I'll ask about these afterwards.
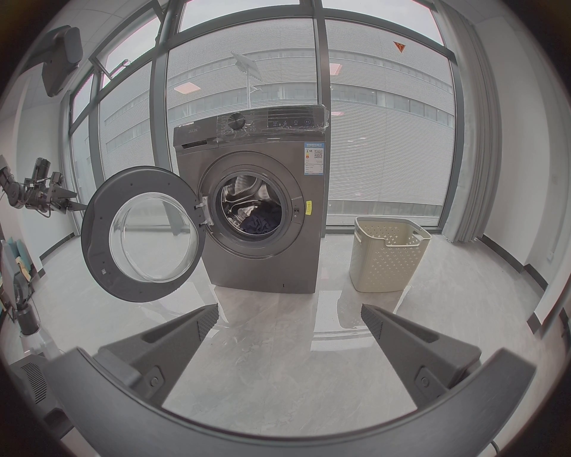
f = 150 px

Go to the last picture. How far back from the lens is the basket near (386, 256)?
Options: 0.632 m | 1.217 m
0.632 m

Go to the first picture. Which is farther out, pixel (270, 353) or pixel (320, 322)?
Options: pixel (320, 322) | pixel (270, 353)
pixel (320, 322)

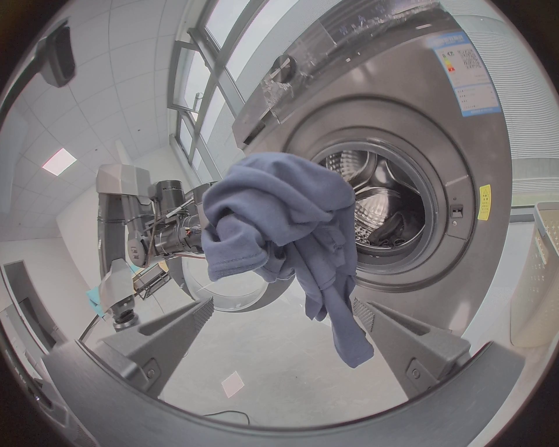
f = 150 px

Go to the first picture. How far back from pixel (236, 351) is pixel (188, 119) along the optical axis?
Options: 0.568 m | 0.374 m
0.568 m

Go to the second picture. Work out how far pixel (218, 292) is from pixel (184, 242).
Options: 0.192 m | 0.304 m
0.304 m

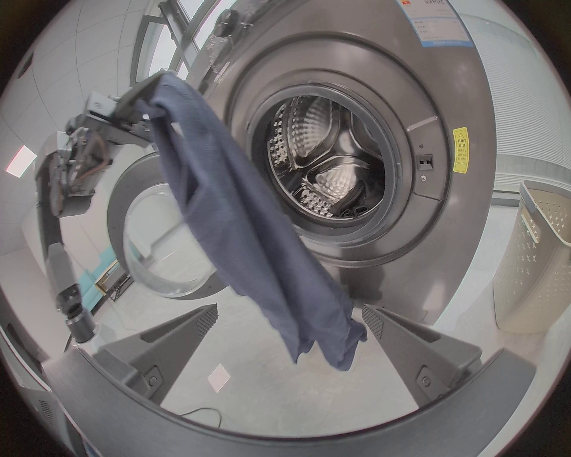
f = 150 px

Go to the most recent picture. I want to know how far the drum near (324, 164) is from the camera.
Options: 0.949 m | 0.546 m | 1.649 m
0.546 m

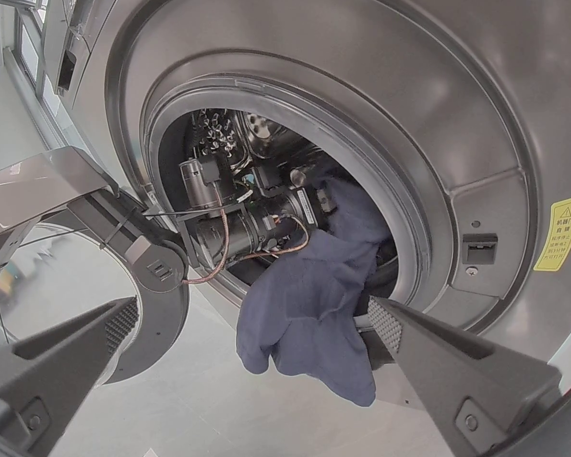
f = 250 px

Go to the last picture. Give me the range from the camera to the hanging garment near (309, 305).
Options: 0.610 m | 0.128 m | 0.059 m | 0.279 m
0.279 m

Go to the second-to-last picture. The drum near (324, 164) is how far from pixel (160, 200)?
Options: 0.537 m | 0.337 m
0.537 m

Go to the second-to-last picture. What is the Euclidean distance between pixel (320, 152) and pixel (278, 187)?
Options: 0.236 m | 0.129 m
0.236 m

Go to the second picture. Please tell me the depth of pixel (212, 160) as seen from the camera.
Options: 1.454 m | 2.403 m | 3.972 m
2.403 m

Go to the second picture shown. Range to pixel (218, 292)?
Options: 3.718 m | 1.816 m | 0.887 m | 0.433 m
0.433 m

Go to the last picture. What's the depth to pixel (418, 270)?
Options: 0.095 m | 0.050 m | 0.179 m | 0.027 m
0.179 m

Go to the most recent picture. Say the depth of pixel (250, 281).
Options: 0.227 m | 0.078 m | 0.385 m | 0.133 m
0.385 m

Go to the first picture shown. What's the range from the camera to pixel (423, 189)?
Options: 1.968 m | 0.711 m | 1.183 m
1.183 m

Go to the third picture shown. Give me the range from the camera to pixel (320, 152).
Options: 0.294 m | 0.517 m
0.517 m

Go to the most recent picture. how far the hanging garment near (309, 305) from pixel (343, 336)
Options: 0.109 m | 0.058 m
0.058 m

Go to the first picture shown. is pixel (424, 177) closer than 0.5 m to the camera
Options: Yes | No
No

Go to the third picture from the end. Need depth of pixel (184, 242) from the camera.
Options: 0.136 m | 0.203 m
0.203 m

